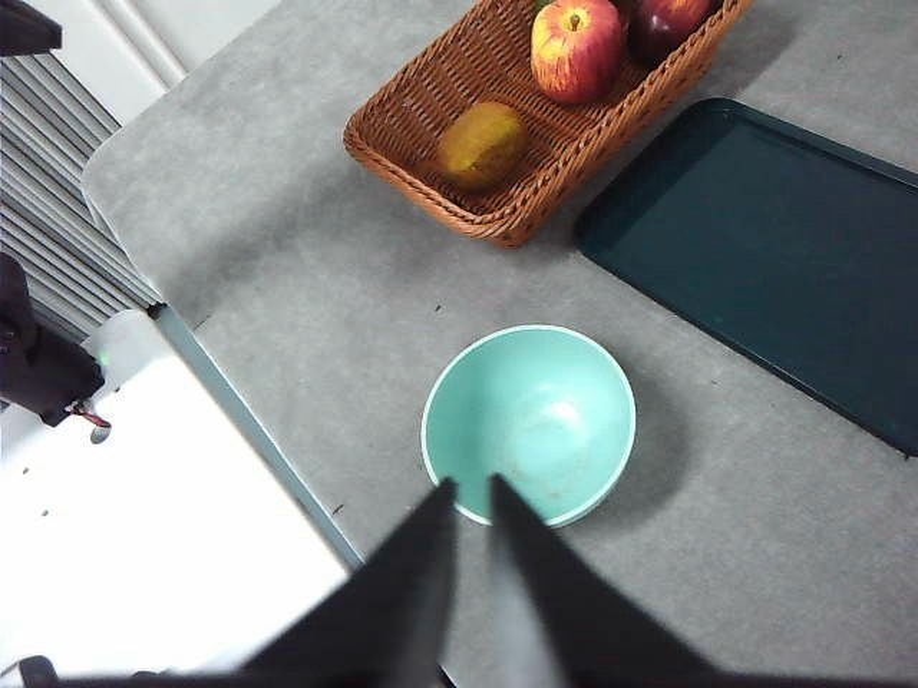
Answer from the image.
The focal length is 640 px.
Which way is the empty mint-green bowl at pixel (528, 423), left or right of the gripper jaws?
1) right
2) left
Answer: 1
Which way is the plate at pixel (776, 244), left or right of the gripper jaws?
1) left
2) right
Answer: 2
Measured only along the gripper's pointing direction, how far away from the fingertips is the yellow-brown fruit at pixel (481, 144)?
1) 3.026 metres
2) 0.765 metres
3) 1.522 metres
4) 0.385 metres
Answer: 4
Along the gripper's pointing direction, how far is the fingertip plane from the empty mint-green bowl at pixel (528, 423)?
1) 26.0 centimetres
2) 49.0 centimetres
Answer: 1
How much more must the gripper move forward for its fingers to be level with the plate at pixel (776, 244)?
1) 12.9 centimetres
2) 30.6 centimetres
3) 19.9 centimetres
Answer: 2
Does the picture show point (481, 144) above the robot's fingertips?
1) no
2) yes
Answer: 2
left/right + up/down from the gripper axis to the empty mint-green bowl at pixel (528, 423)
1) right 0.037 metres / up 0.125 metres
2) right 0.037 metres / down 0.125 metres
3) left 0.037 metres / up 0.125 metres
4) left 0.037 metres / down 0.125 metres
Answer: 2
